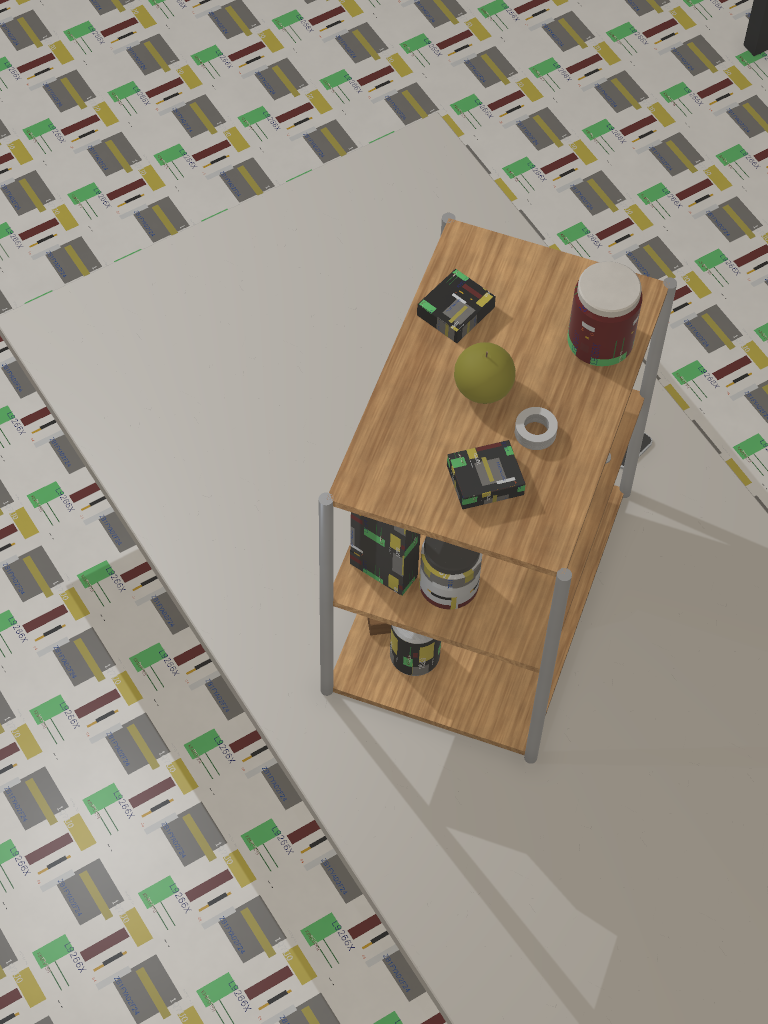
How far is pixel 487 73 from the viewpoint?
15.642 feet

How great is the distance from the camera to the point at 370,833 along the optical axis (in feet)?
10.215

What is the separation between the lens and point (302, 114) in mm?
4697

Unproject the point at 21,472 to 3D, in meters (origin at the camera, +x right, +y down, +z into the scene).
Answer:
(-0.694, -0.076, 4.221)

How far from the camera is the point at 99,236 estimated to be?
4.518 metres

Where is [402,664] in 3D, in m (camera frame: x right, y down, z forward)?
(0.027, 0.222, 3.204)

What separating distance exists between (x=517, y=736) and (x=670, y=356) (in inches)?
55.81

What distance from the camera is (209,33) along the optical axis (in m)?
4.811

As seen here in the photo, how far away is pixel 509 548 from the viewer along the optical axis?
8.975 feet

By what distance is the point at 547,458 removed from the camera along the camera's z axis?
2.805 meters

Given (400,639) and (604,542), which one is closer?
(400,639)

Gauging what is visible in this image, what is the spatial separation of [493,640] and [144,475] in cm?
72.2

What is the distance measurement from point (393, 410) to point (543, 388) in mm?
198

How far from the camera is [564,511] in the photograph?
2.765 m

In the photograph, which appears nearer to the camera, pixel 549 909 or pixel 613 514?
pixel 549 909

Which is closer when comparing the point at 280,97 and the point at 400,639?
the point at 400,639

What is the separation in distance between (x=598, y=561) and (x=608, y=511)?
0.091m
